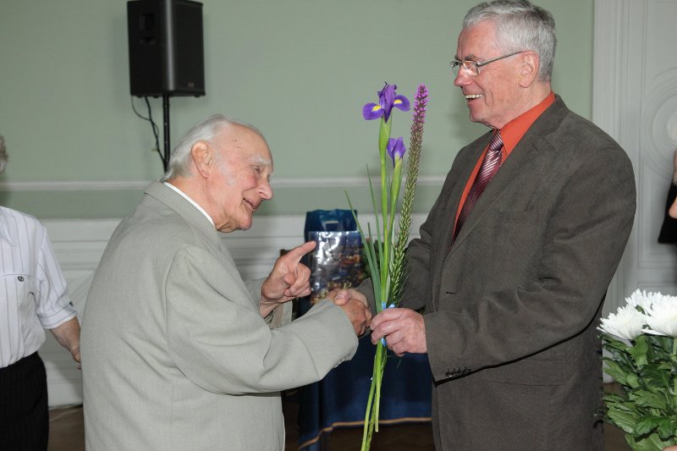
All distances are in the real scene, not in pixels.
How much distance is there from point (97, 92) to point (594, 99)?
10.3 ft

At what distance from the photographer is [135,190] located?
4.71m

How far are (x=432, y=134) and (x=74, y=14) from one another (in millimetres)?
2341

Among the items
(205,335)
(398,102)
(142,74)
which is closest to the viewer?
(205,335)

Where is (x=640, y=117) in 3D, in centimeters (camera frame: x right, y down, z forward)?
(194, -70, 484)

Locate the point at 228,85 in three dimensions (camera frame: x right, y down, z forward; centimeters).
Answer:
(-69, -88, 471)

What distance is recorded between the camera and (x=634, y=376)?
4.58 feet

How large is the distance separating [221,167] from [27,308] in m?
1.02

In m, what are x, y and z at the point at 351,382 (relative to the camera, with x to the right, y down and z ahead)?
(0.06, 0.73, 3.51)

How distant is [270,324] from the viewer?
7.41 ft

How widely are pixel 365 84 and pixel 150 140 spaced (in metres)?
1.39

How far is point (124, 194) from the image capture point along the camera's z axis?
4.71m

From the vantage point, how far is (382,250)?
2.08 metres

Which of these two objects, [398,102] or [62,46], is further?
[62,46]

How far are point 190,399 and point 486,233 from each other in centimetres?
83

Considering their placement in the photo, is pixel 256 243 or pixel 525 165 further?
pixel 256 243

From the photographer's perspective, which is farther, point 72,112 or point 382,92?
point 72,112

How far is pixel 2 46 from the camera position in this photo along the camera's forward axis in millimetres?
4613

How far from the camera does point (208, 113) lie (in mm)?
4723

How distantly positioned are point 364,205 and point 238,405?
125 inches

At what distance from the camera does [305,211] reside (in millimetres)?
4781

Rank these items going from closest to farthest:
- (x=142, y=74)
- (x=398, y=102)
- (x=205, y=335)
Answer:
(x=205, y=335)
(x=398, y=102)
(x=142, y=74)

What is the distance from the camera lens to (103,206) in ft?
15.5
